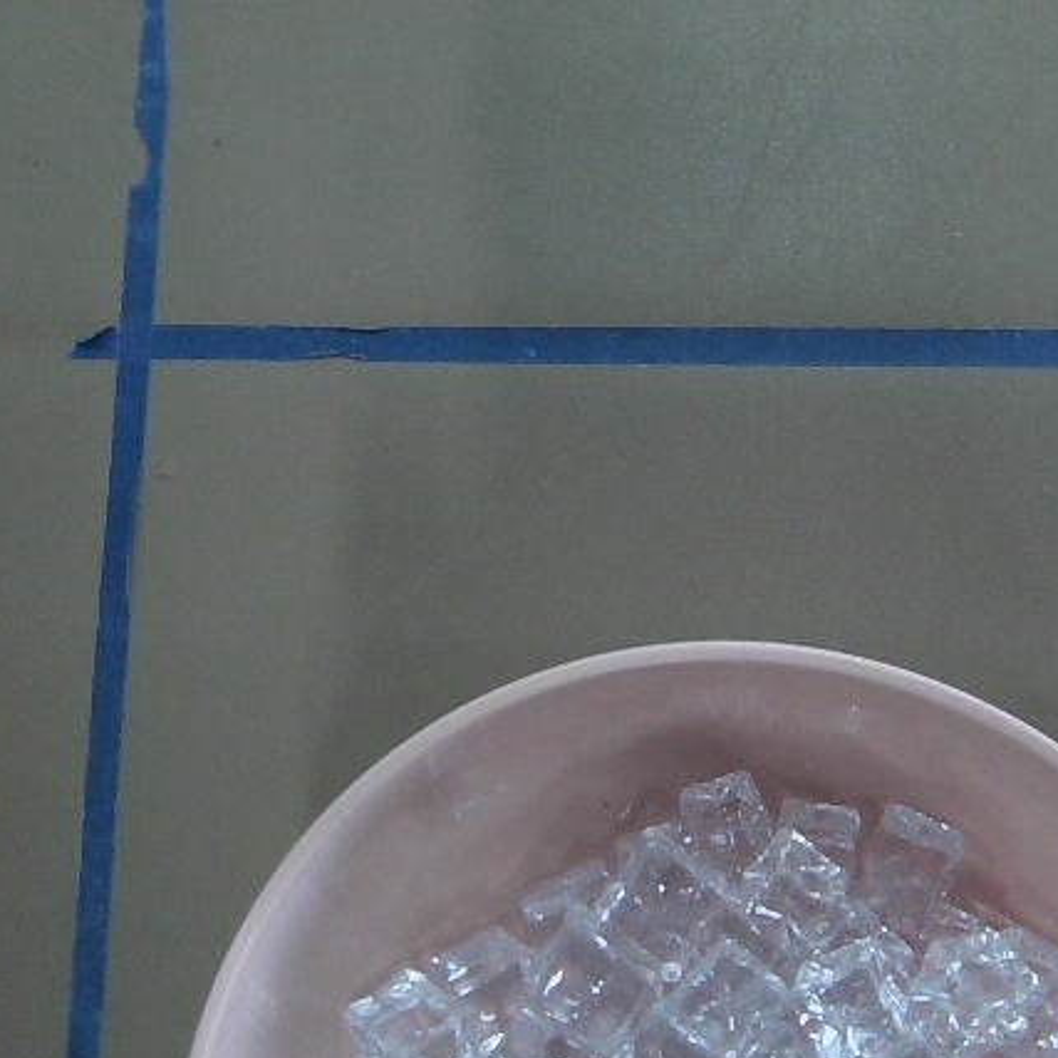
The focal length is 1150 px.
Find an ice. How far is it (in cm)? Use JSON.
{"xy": [913, 861], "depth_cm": 26.3}
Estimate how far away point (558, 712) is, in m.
0.223
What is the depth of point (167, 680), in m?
0.320
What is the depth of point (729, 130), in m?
0.314
